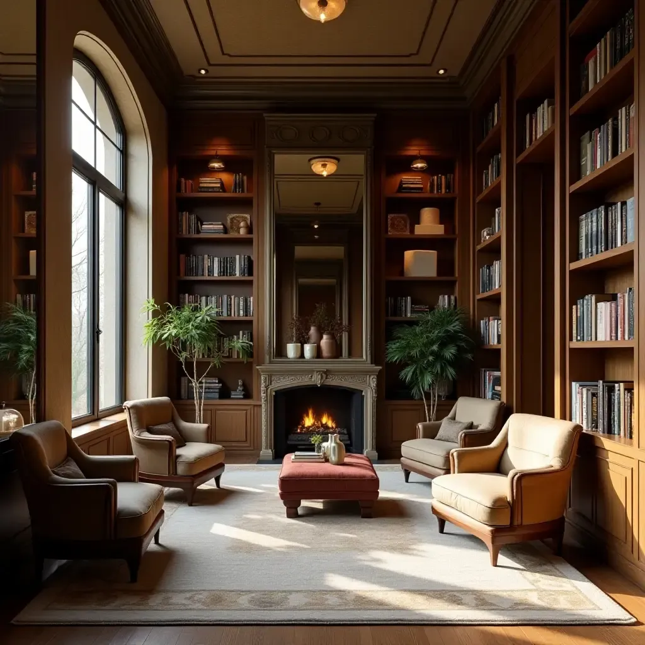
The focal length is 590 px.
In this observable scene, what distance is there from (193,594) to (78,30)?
412 cm

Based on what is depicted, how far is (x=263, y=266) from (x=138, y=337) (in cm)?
175

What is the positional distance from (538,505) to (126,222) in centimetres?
512

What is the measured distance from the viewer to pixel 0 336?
3.46m

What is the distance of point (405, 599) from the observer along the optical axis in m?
3.21

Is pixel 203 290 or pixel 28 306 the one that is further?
pixel 203 290

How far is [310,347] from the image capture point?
7270 mm

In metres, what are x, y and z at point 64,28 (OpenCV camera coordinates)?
(-1.86, -2.12, 4.28)

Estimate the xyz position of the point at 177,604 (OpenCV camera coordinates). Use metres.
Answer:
(-0.77, 1.50, 3.15)

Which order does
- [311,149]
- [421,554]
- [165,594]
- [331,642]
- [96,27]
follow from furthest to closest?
1. [311,149]
2. [96,27]
3. [421,554]
4. [165,594]
5. [331,642]

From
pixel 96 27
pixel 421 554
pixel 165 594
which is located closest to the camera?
pixel 165 594

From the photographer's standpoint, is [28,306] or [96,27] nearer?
[28,306]

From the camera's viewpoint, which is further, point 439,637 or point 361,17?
point 361,17

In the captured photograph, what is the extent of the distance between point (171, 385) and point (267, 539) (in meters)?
3.59

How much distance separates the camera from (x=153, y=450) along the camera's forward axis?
201 inches

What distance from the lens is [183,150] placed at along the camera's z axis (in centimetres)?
746

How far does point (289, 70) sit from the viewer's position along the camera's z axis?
684 cm

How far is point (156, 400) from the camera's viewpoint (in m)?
5.65

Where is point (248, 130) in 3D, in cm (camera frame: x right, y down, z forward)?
(-93, -241, 745)

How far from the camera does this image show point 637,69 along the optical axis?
138 inches

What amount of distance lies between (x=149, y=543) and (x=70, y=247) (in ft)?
7.24

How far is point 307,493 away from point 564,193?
3042 millimetres

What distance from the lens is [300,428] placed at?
24.9ft
